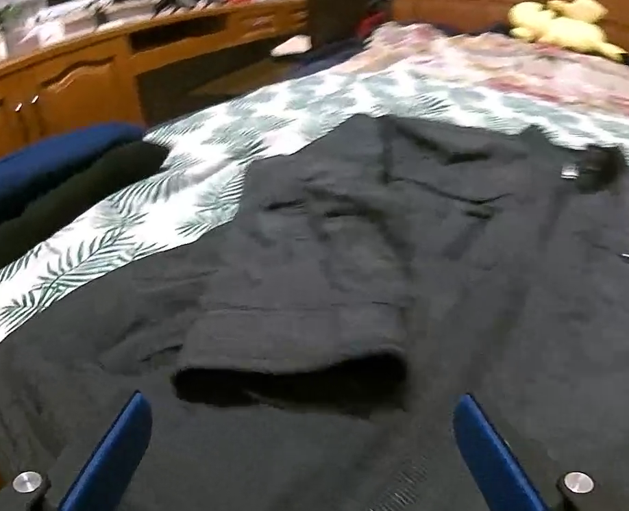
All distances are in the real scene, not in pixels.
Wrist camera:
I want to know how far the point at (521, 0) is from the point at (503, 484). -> 164.7 cm
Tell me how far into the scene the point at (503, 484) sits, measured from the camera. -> 7.0 cm
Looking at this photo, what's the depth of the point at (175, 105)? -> 117.5 cm
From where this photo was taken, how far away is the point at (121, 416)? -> 8.4 cm
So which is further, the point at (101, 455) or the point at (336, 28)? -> the point at (336, 28)
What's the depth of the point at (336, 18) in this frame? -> 112.2 cm
